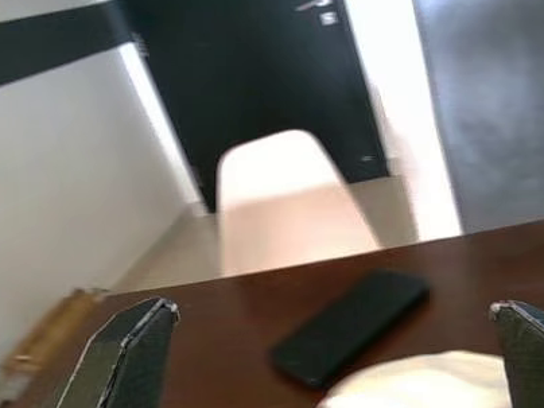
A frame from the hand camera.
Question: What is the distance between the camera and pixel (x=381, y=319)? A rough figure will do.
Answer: Close to 48 cm.

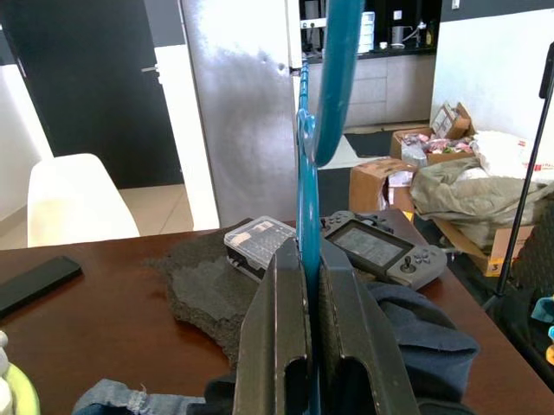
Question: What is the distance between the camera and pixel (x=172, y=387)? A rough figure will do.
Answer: Close to 37 cm.

